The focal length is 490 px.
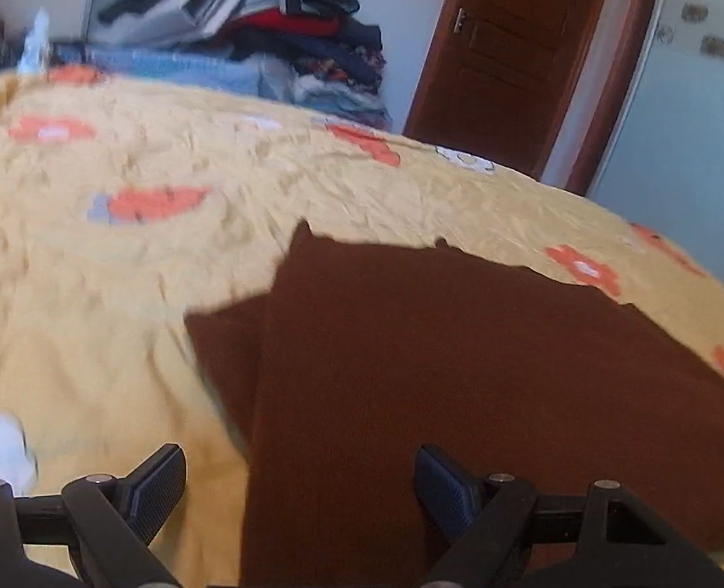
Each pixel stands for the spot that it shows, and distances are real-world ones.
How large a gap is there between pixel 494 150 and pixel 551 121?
0.424 meters

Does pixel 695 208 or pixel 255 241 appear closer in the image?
pixel 255 241

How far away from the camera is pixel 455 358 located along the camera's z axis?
247 mm

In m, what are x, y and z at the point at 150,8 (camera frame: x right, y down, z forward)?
(-0.818, -1.203, 1.615)

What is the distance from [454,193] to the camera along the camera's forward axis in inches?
21.94

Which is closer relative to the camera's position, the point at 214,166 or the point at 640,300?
the point at 214,166

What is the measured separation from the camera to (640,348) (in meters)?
0.350

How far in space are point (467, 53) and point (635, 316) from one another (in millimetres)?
2351

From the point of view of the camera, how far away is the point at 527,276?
0.390 metres

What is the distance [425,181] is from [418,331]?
0.343 m

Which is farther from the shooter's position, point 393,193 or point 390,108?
point 390,108

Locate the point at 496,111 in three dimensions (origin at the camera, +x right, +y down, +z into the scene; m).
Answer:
(0.776, -1.033, 2.543)

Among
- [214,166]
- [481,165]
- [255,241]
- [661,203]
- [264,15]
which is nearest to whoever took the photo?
[255,241]

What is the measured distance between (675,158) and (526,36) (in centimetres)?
152.2

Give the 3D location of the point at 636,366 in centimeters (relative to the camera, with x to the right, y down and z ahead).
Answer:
(20.5, 4.8, 31.7)

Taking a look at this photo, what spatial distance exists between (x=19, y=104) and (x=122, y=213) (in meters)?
0.308

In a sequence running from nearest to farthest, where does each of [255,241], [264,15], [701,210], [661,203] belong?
[255,241] < [701,210] < [661,203] < [264,15]

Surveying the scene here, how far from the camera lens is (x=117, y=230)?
0.277m

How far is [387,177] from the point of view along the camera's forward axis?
52.8 centimetres

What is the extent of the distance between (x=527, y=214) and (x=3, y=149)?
1.920ft

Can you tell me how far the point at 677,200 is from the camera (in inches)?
46.40

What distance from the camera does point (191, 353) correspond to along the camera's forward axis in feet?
0.686

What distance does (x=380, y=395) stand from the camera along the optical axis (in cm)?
20.3
